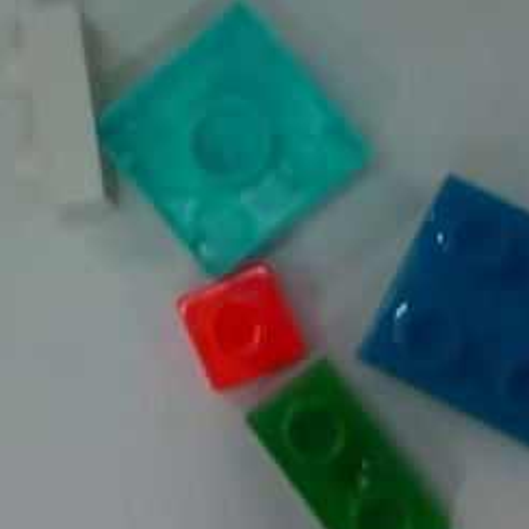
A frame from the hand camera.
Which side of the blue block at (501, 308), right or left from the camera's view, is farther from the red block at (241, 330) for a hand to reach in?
right
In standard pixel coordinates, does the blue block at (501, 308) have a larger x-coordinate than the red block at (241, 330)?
yes
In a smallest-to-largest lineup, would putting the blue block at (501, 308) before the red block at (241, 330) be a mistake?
yes
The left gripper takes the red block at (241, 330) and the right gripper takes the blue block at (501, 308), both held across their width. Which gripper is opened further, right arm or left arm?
right arm
